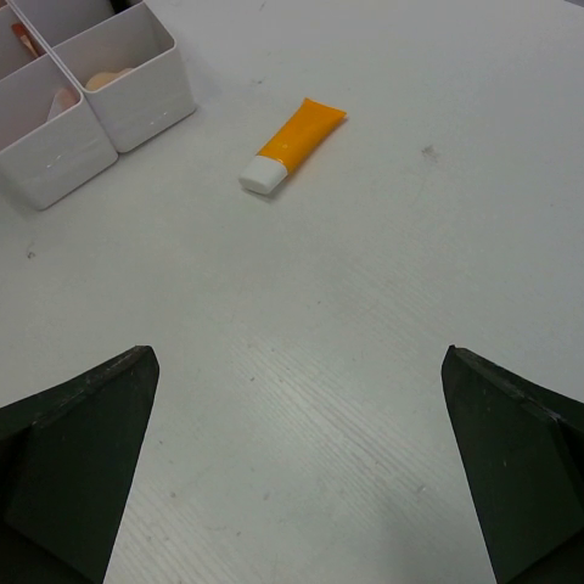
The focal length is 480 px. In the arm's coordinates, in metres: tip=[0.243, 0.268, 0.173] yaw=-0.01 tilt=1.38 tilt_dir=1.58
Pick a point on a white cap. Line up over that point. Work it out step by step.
White cap: pixel (260, 177)
Going straight down, the gripper lands at: (330, 463)
Error right in the image ≈ -0.049 m
Error up in the image ≈ 0.224 m
Image right, in the arm's axes = (cos(yaw), sin(yaw)) = (cos(-0.01), sin(-0.01)) = (1.000, -0.010)
Image up, in the arm's axes = (-sin(yaw), cos(yaw)) = (0.010, 1.000)
Move = error right * image right + error up * image up = -0.049 * (1.000, -0.010) + 0.224 * (0.010, 1.000) = (-0.047, 0.224) m
New position = tip + move = (0.243, 0.268) + (-0.047, 0.224) = (0.196, 0.492) m
Distance to move = sqrt((-0.047)^2 + 0.224^2) = 0.229 m
Lined up already (within 0.02 m)? 0.229 >= 0.02, so no
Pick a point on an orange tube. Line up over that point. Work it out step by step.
Orange tube: pixel (315, 121)
Going straight down, the gripper lands at: (330, 463)
Error right in the image ≈ -0.003 m
Error up in the image ≈ 0.290 m
Image right, in the arm's axes = (cos(yaw), sin(yaw)) = (cos(-0.01), sin(-0.01)) = (1.000, -0.010)
Image up, in the arm's axes = (-sin(yaw), cos(yaw)) = (0.010, 1.000)
Move = error right * image right + error up * image up = -0.003 * (1.000, -0.010) + 0.290 * (0.010, 1.000) = (0.000, 0.290) m
New position = tip + move = (0.243, 0.268) + (0.000, 0.290) = (0.243, 0.558) m
Distance to move = sqrt(0.000^2 + 0.290^2) = 0.290 m
Lined up already (within 0.02 m)? 0.290 >= 0.02, so no
